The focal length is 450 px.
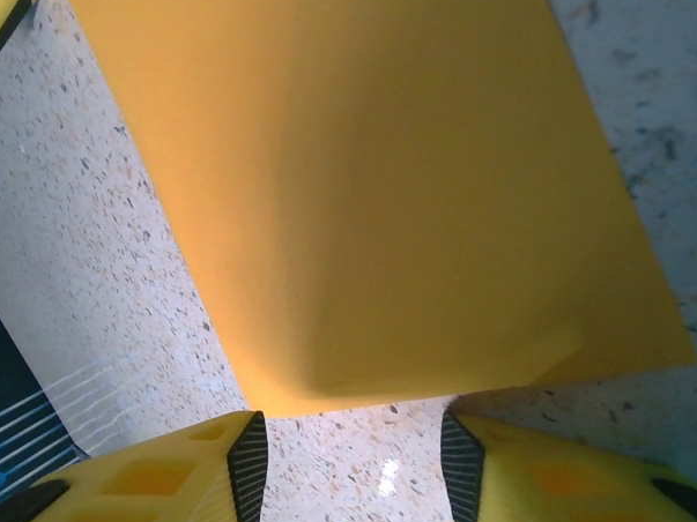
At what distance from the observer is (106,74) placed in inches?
4.87

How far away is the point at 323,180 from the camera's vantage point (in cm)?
8.6

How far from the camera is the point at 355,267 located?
9.0 cm

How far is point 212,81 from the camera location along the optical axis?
0.096 meters

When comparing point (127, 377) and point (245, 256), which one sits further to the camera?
point (127, 377)

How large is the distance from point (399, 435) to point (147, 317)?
0.127 metres

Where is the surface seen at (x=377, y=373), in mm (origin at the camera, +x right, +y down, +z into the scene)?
(6, 25, 100)

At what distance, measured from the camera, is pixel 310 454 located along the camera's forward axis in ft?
0.460

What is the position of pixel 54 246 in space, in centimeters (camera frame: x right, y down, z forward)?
(-15.5, -0.8, 23.7)

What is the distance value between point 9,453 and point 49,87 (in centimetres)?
62.8

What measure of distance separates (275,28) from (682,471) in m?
0.094

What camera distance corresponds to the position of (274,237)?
0.340 feet

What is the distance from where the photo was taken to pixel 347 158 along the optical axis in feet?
0.263

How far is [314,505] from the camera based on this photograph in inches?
6.11

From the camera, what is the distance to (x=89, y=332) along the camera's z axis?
268mm

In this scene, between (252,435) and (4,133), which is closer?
(252,435)

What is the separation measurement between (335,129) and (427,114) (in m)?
0.019

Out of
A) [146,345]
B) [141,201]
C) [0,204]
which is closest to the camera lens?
[141,201]

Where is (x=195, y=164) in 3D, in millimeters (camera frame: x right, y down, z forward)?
(-38, -24, 113)

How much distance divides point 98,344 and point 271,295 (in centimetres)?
20.3

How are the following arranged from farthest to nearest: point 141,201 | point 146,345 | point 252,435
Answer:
1. point 146,345
2. point 141,201
3. point 252,435

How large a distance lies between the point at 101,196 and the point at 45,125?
3.9cm

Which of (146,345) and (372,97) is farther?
(146,345)
